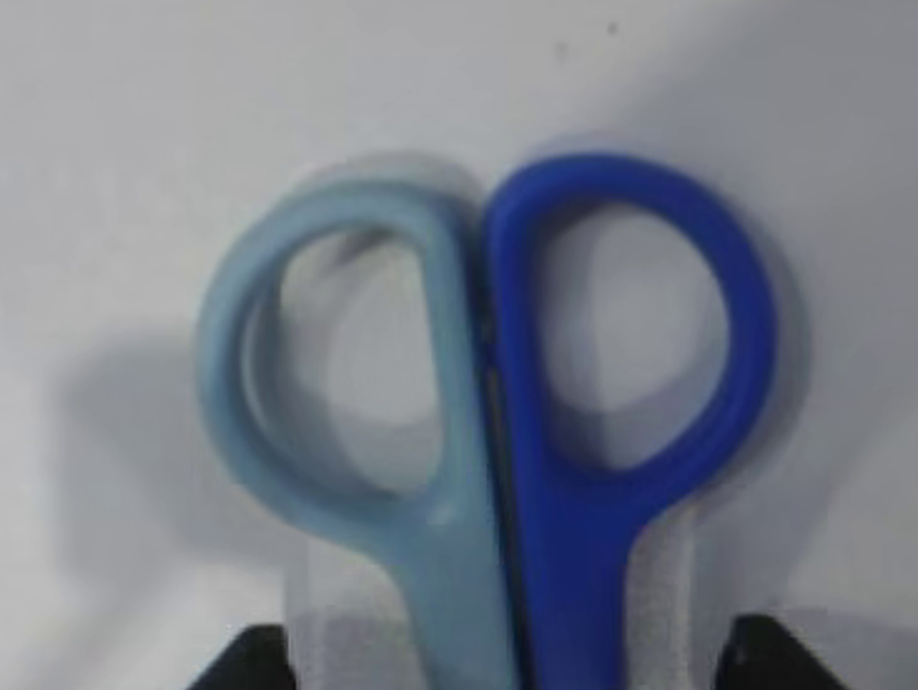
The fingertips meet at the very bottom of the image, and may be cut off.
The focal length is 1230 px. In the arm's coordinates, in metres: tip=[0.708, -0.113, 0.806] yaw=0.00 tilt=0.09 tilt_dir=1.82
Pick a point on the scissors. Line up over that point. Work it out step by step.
Scissors: pixel (545, 598)
Going straight down, the gripper lands at: (499, 654)
Offset right in the image ≈ 0.004 m
Offset up in the image ≈ 0.007 m
Image right, in the arm's axes = (cos(yaw), sin(yaw)) = (cos(0.00), sin(0.00)) = (1.000, 0.000)
Image up, in the arm's axes = (-sin(yaw), cos(yaw)) = (0.000, 1.000)
Move = offset right × image right + offset up × image up = 0.004 × (1.000, 0.000) + 0.007 × (0.000, 1.000) = (0.004, 0.007) m
Target = tip + move = (0.708, -0.113) + (0.004, 0.007) = (0.712, -0.106) m
Length of the move = √(0.004² + 0.007²) = 0.008 m
Lined up before the move (within 0.02 m)? 0.008 < 0.02, so yes
